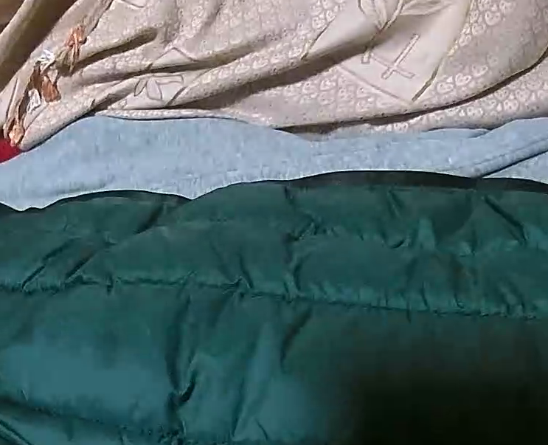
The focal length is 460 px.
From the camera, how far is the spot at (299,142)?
38.3cm
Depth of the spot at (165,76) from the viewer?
43.6cm
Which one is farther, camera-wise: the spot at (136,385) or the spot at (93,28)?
the spot at (93,28)
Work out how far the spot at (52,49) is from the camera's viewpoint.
45.7cm
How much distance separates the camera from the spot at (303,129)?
42.0cm
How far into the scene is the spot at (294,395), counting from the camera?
11.2cm
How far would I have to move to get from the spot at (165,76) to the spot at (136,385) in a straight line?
37.7cm
